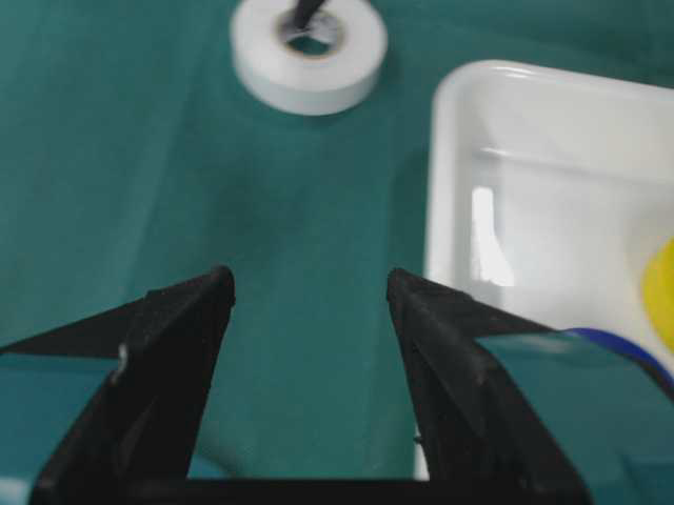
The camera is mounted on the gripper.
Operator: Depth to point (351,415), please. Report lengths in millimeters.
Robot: 274 mm or so.
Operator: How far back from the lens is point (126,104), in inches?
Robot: That's 13.2 in.
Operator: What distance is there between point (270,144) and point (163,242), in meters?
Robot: I get 0.072 m.
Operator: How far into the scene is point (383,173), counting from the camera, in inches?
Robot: Looks like 13.1 in.
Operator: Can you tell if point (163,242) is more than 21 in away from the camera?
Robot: no
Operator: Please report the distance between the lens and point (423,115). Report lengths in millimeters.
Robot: Looks like 351 mm.
